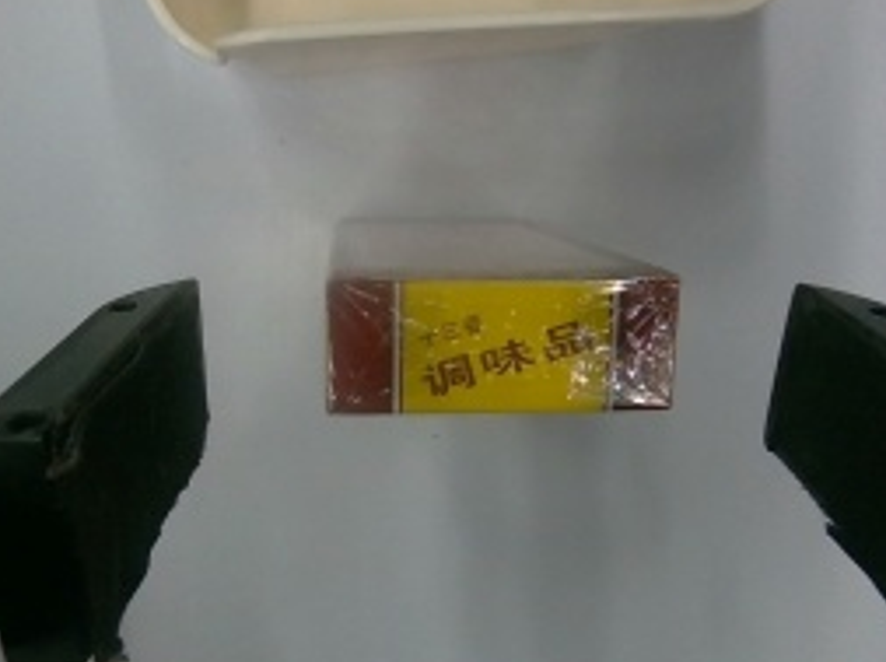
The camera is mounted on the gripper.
The longest visible dimension of the yellow label is 0.035 meters.
Edge to edge, the yellow label spans 0.021 meters.
The distance between the lens and the yellow label is 0.125 meters.
